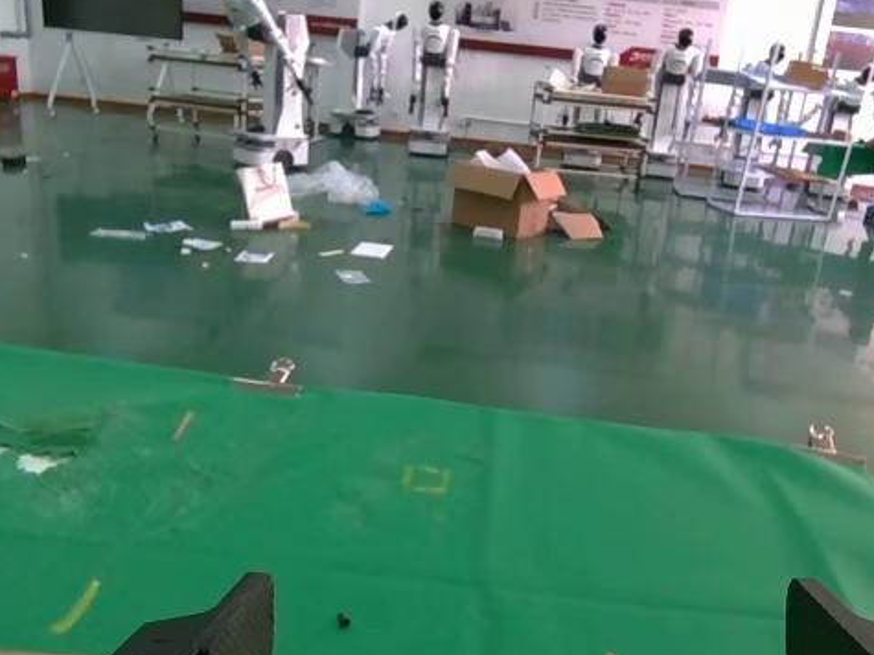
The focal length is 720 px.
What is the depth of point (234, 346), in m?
2.585
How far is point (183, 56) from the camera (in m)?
6.144
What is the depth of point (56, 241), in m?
3.435
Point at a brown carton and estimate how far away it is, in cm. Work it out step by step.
Location: (494, 197)
Edges: (456, 195), (549, 207)
Apparent size = sqrt((549 - 456)^2 + (207 - 195)^2) = 94 px
Actual size: about 56.2 cm
Depth = focal length * actual size / apparent size = 720 * 56.2 / 94 = 430.5 cm
